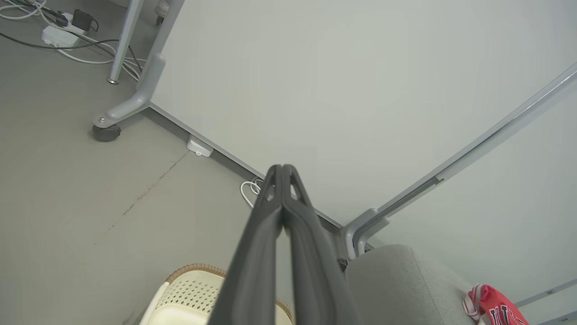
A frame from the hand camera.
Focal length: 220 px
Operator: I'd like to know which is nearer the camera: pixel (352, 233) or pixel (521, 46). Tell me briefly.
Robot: Pixel (521, 46) is nearer the lens.
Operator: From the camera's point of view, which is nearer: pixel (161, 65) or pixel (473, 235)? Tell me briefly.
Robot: Pixel (161, 65), I think.
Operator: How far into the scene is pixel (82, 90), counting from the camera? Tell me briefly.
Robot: 696 mm, roughly.
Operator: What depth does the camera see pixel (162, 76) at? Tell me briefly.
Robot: Depth: 703 mm.
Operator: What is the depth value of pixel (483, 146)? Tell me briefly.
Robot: 739 mm.
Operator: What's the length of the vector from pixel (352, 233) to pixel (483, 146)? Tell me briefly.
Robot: 588 mm or so.
